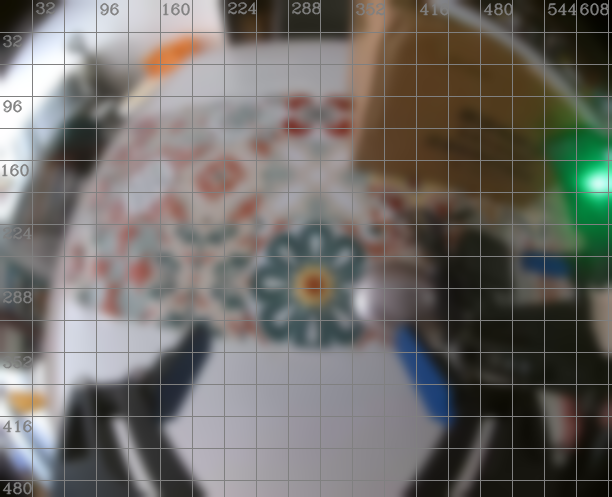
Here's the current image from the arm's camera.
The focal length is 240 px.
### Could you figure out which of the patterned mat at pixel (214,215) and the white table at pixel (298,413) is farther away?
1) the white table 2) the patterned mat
2

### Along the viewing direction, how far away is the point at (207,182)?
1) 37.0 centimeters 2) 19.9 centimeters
2

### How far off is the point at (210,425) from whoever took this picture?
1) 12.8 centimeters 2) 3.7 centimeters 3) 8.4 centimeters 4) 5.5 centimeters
1

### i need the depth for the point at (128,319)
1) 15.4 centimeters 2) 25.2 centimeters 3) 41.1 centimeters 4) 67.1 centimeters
1

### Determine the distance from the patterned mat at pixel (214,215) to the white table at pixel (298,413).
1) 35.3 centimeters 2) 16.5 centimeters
2

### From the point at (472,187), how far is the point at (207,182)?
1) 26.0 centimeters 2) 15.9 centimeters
1

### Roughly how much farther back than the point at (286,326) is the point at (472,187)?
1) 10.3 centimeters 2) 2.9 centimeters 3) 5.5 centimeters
2

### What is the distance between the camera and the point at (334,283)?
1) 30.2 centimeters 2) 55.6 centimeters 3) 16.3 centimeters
3

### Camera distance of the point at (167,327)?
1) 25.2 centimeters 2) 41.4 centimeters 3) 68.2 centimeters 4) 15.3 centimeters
4

